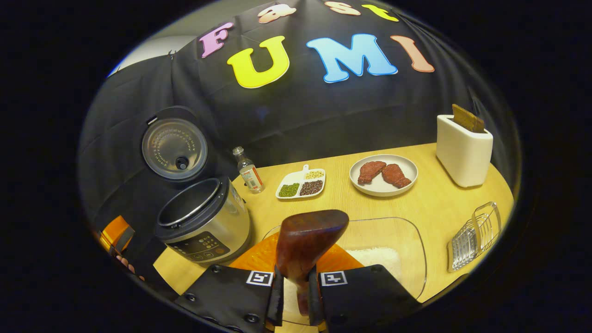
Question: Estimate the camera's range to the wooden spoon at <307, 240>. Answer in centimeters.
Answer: 6.2

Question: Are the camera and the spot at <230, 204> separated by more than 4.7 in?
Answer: Yes.

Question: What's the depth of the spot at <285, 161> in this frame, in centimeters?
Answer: 72.3

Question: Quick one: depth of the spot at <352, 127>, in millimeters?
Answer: 578

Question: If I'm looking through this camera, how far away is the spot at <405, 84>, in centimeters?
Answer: 41.3

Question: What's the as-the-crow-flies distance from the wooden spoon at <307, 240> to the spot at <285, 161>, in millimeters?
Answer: 670

